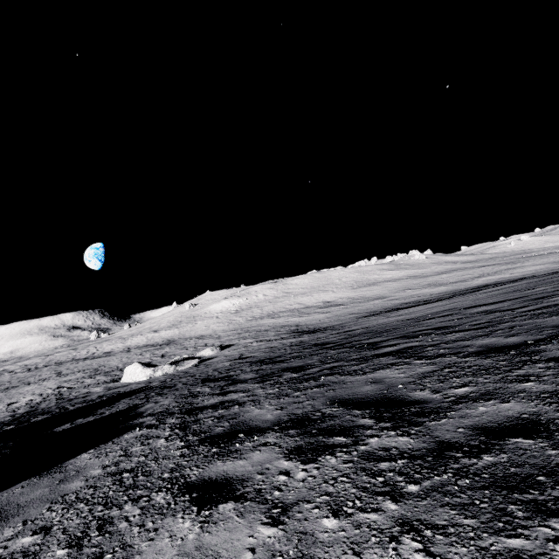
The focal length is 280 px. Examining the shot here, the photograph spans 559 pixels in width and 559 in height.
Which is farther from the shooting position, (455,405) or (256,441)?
(256,441)

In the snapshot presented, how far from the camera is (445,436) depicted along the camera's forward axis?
2.17 metres

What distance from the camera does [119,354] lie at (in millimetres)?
42156

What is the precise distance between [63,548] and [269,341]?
22.7 metres

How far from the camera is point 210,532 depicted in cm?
174

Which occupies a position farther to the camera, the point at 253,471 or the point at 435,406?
the point at 435,406

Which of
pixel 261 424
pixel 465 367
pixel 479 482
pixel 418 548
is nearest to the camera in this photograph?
pixel 418 548

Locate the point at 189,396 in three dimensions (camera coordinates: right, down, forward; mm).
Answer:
(-2227, 2922, 6953)

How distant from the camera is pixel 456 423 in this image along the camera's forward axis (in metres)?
2.33

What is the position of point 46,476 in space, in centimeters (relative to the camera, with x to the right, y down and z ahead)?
(-300, 254, 360)

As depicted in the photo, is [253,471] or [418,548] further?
[253,471]

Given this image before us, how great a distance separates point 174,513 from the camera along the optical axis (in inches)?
80.7

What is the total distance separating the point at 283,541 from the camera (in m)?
1.52

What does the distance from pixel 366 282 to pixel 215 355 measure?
47.4 metres

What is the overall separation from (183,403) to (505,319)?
7.74m

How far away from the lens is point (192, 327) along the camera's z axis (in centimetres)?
5769

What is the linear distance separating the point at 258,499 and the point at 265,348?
1607 cm

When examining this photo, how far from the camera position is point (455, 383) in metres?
3.26

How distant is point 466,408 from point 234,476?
216 centimetres

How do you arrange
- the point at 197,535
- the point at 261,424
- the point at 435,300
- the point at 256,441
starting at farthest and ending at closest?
1. the point at 435,300
2. the point at 261,424
3. the point at 256,441
4. the point at 197,535

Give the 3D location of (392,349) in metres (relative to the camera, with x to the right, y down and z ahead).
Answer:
(2.58, 1.60, 6.36)

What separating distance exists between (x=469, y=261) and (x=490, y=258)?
5.93 meters

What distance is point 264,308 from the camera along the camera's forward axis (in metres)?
59.0
